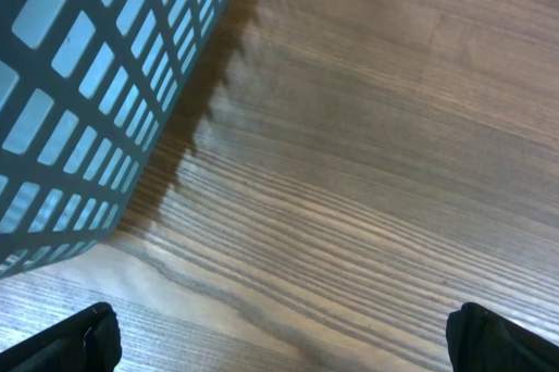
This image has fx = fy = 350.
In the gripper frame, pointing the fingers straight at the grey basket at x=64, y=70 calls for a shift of 9.5 cm left and 5.5 cm up.
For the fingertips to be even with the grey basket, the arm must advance 8.6 cm.
